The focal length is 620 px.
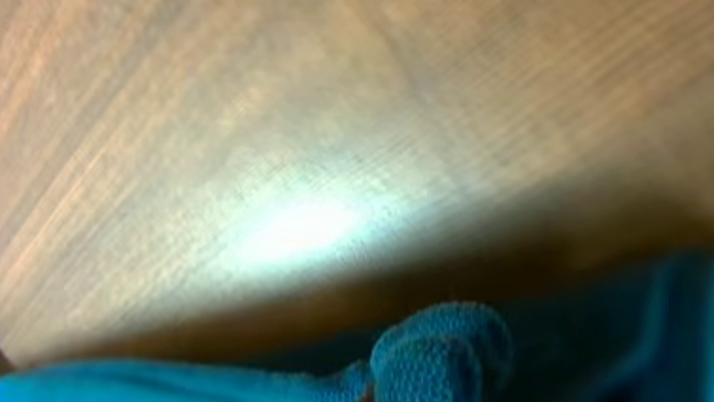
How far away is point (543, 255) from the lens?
18.9 centimetres

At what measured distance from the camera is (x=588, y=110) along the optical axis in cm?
17.3

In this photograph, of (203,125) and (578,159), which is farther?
(203,125)

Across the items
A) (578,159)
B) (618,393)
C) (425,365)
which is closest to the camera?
(425,365)

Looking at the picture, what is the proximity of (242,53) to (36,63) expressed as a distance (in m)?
0.17

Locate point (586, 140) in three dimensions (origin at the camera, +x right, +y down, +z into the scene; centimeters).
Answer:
(6.8, -1.8, 17.5)

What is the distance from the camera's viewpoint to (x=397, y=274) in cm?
22.6

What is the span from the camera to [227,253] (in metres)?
0.28

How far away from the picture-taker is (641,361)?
0.507 ft

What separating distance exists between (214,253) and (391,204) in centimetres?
10.6

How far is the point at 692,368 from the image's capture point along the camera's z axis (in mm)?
149

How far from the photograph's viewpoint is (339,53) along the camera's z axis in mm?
227

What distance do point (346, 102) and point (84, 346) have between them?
0.25 metres

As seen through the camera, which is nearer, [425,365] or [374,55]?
[425,365]

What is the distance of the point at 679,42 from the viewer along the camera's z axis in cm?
15.5

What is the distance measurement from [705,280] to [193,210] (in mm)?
221

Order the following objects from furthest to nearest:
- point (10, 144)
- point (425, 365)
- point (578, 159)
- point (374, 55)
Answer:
1. point (10, 144)
2. point (374, 55)
3. point (578, 159)
4. point (425, 365)

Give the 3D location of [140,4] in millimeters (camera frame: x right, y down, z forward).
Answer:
(-101, -92, 296)

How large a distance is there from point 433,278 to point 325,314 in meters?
0.06

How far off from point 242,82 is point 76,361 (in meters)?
0.20

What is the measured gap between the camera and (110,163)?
333 millimetres

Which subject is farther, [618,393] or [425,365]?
[618,393]

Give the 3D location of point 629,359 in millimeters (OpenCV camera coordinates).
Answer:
(72, 42, 156)
